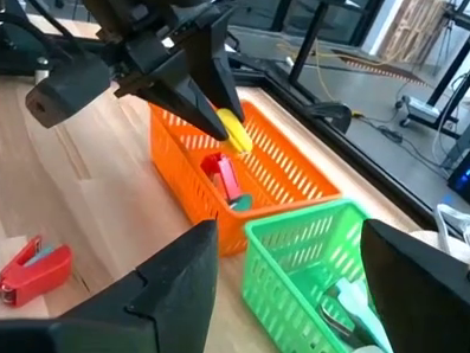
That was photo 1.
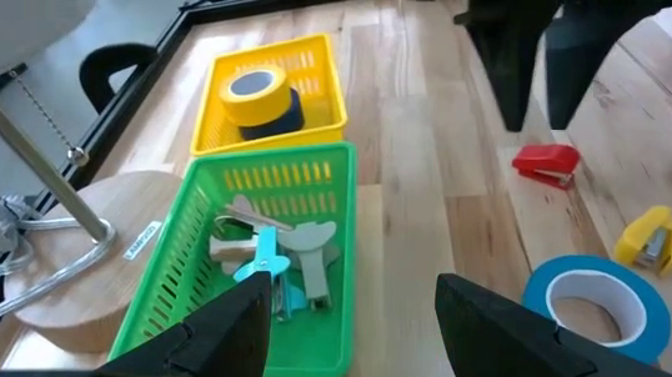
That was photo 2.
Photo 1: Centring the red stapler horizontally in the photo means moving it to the right.
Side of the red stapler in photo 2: right.
